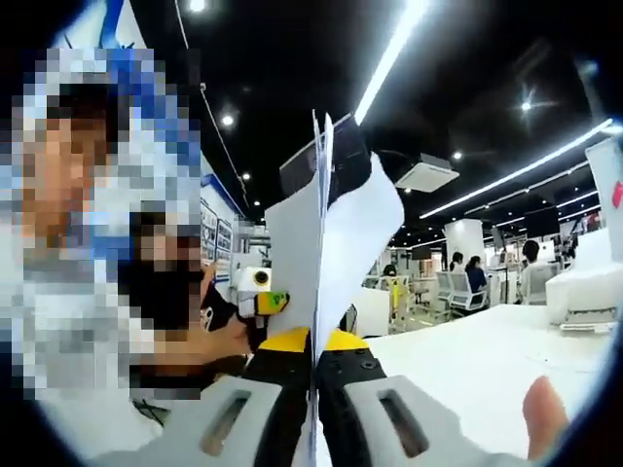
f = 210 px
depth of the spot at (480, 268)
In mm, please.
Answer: Approx. 2293 mm
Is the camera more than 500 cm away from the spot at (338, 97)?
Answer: Nope
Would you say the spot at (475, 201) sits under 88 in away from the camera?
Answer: Nope
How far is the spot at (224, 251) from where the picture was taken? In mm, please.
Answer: Approx. 3828 mm
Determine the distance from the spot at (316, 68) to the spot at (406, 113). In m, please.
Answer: Approx. 1.251 m
